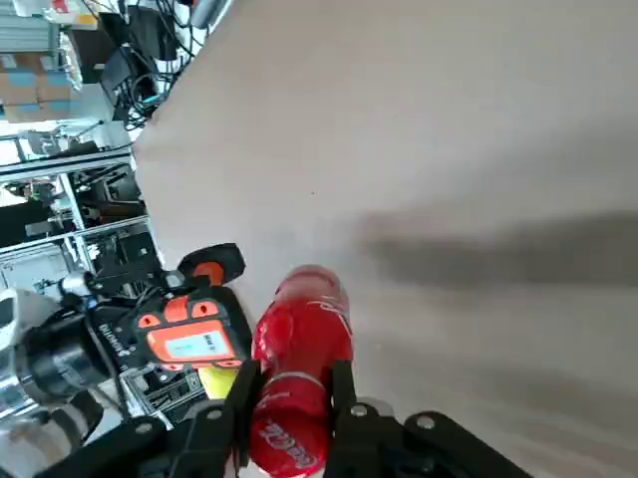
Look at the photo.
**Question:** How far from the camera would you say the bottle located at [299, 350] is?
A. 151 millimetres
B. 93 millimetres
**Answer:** A. 151 millimetres

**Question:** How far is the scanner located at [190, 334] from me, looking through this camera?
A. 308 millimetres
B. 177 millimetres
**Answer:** A. 308 millimetres

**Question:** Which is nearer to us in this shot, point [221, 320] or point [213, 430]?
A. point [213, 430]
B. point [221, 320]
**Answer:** A. point [213, 430]

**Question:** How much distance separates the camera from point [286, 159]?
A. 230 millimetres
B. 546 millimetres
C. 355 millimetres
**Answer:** B. 546 millimetres

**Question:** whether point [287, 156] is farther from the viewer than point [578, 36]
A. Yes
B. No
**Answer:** A. Yes

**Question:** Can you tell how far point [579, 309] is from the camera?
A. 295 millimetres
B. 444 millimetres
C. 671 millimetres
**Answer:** A. 295 millimetres

